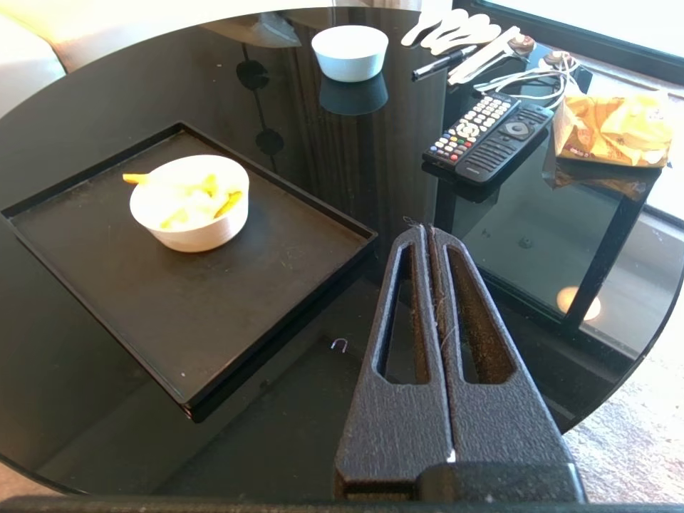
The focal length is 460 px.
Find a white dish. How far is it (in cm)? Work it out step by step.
Pixel: (350, 45)
Edges: (315, 53), (385, 53)
Apparent size = 385 − 315 = 70 px
Actual size ≈ 10.9 cm
Distance from the camera = focal length × actual size / apparent size = 460 × 10.9 / 70 = 71.6 cm
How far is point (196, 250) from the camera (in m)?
0.479
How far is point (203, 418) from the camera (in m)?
0.369
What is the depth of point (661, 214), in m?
0.535
